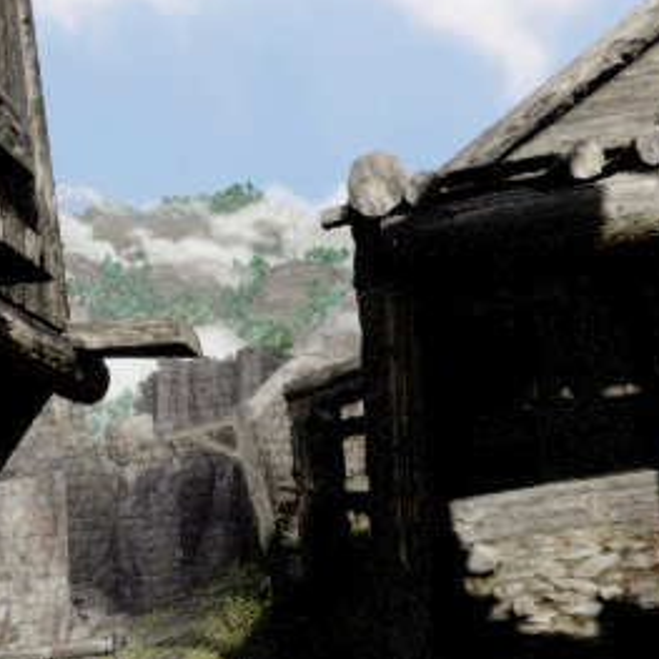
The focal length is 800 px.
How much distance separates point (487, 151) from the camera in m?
8.02

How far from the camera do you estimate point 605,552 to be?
6956 millimetres

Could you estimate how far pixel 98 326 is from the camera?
4.15 metres

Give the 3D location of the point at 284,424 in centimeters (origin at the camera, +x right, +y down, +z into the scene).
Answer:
(-182, 401, 3126)

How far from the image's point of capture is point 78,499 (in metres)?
27.3

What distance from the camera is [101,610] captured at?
2024 cm

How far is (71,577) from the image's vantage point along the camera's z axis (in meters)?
26.3

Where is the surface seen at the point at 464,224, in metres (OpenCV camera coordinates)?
(0.89, -0.63, 5.50)

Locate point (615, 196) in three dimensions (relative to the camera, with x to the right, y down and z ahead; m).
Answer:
(1.87, -0.81, 5.47)

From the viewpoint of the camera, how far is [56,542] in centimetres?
1908

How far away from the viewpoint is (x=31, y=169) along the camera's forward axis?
402cm

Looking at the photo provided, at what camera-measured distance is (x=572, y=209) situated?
5.46 metres
